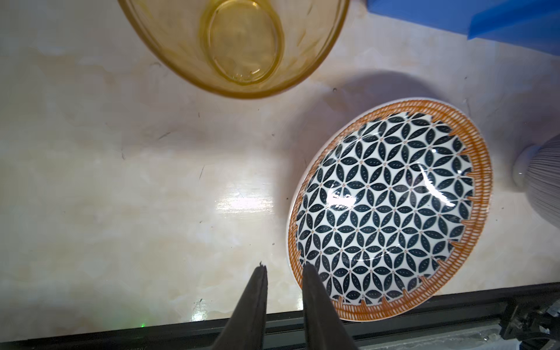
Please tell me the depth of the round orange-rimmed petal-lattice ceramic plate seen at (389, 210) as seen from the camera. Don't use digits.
two hundred eleven millimetres

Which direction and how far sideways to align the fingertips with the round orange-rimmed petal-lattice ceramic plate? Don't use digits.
right by one hundred seventeen millimetres

